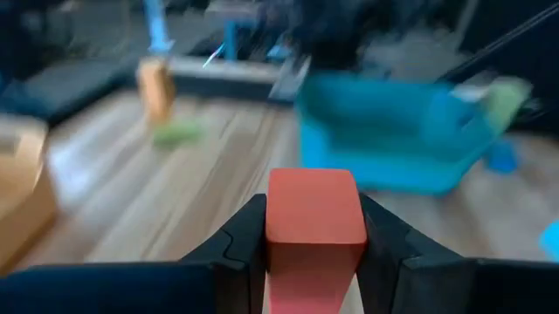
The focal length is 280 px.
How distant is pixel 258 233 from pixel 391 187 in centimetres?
27.4

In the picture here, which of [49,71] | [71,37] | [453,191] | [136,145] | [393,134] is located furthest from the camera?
[71,37]

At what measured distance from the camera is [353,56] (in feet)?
1.411

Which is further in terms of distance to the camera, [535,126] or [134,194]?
[535,126]

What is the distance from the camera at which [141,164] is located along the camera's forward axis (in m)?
0.341

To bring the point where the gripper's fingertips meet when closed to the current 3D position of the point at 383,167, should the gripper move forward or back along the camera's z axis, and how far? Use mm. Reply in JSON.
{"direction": "forward", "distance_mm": 187}

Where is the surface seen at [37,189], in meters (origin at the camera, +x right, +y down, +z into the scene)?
(-0.205, 0.026, 0.235)

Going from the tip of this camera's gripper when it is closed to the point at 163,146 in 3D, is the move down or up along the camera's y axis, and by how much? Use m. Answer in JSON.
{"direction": "up", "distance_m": 0.037}

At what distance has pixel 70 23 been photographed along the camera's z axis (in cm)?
368.5

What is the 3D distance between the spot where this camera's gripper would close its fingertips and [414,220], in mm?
219

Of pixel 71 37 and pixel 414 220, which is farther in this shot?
pixel 71 37

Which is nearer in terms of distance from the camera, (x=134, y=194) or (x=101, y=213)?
(x=101, y=213)

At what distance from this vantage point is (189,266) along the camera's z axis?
0.115 ft

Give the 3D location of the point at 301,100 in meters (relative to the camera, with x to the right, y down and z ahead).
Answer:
(0.025, -0.073, 0.352)

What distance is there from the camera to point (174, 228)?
266mm

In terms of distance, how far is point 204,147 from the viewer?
1.234 ft

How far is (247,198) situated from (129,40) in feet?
13.036

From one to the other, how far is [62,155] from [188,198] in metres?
0.187

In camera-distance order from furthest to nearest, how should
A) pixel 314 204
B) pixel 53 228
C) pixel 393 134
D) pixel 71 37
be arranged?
pixel 71 37 → pixel 393 134 → pixel 53 228 → pixel 314 204

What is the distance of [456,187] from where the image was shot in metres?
0.330

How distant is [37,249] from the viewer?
24.1 centimetres

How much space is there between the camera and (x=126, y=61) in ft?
9.763

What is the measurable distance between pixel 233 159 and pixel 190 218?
0.343ft

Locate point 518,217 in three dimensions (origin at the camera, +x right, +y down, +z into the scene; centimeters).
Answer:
(24.7, 6.1, 29.2)

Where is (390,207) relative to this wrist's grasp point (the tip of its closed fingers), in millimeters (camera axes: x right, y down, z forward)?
(106, 32, 189)

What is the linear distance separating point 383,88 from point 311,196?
33.7 cm

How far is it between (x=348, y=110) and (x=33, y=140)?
14.00 inches
